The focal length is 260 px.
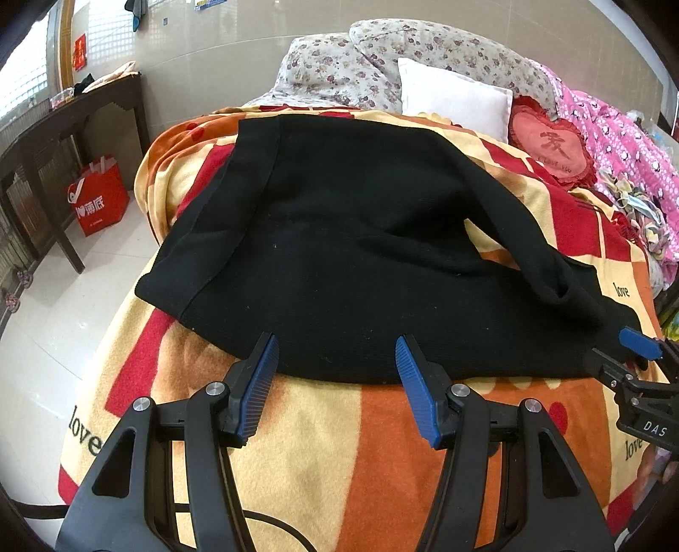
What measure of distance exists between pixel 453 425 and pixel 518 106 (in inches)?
42.17

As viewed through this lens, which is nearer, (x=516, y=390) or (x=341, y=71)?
(x=516, y=390)

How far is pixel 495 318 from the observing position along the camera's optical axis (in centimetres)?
18.1

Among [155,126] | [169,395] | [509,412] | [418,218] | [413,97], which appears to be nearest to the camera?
[509,412]

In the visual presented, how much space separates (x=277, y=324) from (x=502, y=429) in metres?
0.14

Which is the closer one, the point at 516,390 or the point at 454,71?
the point at 516,390

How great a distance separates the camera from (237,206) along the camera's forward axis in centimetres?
22.2

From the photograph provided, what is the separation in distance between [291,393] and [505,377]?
0.522 feet

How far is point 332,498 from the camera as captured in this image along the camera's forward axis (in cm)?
10.9

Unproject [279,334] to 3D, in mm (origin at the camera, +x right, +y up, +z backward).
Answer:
(-37, -37, -162)

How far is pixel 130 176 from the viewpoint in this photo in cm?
124.7

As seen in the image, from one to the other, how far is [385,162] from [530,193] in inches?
7.81

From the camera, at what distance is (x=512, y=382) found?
157 millimetres

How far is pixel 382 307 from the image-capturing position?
0.609 feet

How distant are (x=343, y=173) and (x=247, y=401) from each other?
0.777ft

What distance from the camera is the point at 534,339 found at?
0.17m

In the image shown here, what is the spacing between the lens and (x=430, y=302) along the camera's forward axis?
19.0 cm

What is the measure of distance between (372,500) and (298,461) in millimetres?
50

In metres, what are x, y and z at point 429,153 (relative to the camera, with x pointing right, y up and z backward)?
(0.093, 0.125, -0.228)

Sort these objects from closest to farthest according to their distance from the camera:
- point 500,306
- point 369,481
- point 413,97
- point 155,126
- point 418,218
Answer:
point 369,481 < point 500,306 < point 418,218 < point 413,97 < point 155,126

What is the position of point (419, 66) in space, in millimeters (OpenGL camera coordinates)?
(269, 681, -605)

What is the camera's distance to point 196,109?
1.04 meters

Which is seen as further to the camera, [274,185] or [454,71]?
[454,71]
